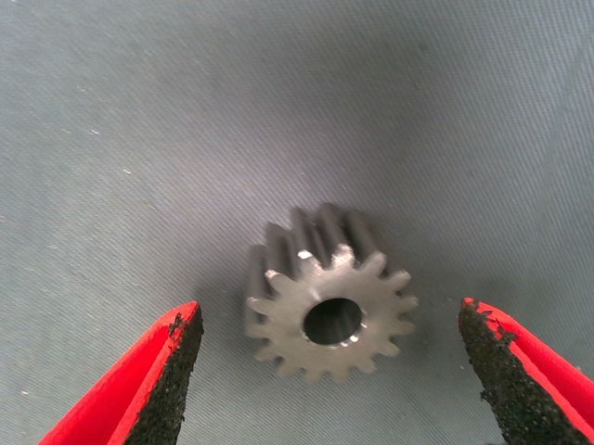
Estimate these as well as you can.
Q: How far does pixel (105, 166) lie from the point of view of this shot?
A) 0.26 meters
B) 0.05 meters
C) 0.09 meters
D) 0.15 meters
A: C) 0.09 meters
Q: what's the real distance pixel (105, 166) to pixel (578, 39)
A) 0.03 meters
B) 0.06 meters
C) 0.28 meters
D) 0.13 meters
A: D) 0.13 meters
Q: Say whether pixel (495, 56) is located less than 0.04 meters from the camera that shot this.
A) Yes
B) No
A: B) No
Q: Is pixel (397, 46) nearer to the point the photo was taken from than pixel (46, 365)?
A) No
B) Yes
A: B) Yes
Q: Pixel (369, 416) is it farther from camera than pixel (271, 187)?
A) No
B) Yes
A: B) Yes
Q: Work out how far pixel (369, 416) is from pixel (271, 187).
A) 0.19 meters
B) 0.11 meters
A: B) 0.11 meters
